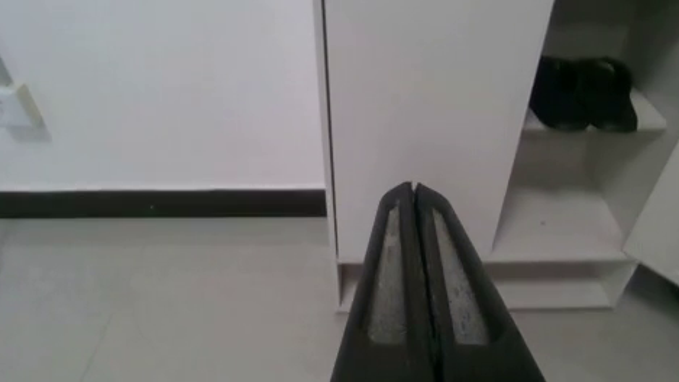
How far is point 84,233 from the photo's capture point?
3.142 feet

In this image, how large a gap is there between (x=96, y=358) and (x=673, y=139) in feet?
2.940

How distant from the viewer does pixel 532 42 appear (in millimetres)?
486

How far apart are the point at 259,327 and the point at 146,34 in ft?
1.615

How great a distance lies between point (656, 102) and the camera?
642 millimetres

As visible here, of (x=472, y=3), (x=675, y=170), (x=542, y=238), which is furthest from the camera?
(x=542, y=238)

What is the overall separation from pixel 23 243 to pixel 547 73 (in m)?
0.984

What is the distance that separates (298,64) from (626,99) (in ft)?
1.603

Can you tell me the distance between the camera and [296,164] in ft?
2.953

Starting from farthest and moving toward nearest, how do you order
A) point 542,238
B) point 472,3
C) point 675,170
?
point 542,238
point 675,170
point 472,3

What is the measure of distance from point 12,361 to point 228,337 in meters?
0.329

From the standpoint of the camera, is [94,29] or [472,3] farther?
[94,29]

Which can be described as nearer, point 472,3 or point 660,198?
point 472,3

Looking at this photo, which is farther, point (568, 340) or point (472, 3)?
point (568, 340)

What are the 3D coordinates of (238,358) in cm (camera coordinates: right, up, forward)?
(-15.6, -26.0, 73.4)

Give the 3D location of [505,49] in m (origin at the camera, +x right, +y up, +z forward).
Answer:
(0.175, 0.148, 0.492)

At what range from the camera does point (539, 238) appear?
2.391 ft

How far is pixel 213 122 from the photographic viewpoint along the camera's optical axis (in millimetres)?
851

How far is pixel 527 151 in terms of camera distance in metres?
0.882

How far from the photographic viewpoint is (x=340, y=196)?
0.607 m

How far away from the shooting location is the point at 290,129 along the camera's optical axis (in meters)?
0.856

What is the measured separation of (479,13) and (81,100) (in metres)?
0.678

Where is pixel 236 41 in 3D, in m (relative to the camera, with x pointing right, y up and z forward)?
(-0.156, 0.230, 0.760)
